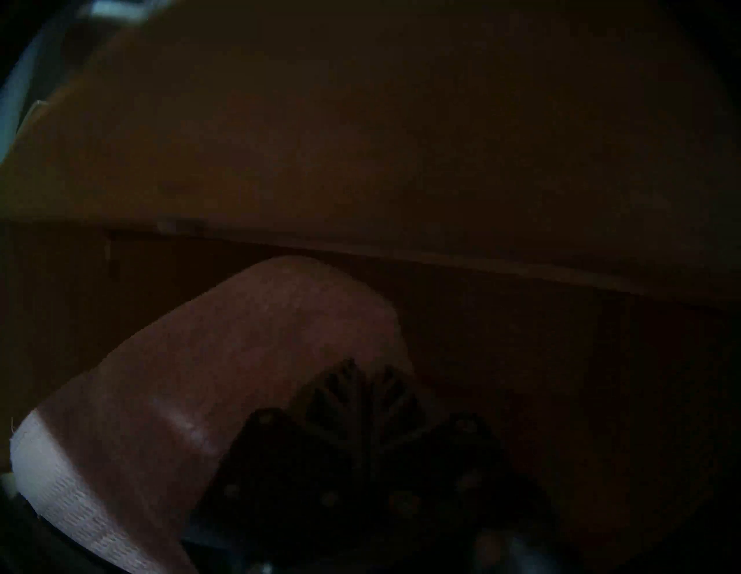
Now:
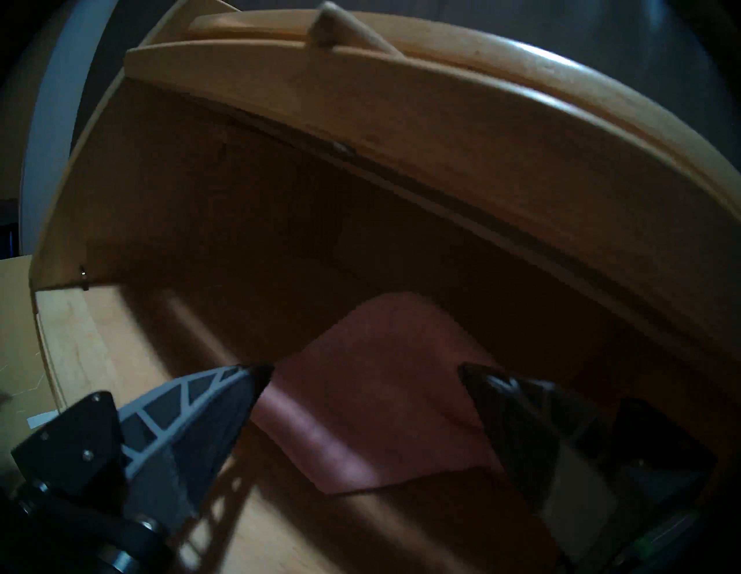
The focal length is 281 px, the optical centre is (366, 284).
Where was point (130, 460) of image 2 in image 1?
on the gripper
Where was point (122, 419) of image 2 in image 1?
on the gripper
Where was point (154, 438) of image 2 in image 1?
on the gripper
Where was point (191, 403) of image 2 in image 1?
on the gripper
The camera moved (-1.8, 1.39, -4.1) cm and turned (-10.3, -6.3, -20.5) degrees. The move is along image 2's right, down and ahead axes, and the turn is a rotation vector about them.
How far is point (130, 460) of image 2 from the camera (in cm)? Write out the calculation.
Match in image 1: it moves with the camera, so can't triangulate
Estimated depth ≈ 4.8 cm
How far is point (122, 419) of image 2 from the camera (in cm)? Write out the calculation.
Match in image 1: it moves with the camera, so can't triangulate
Estimated depth ≈ 5.5 cm
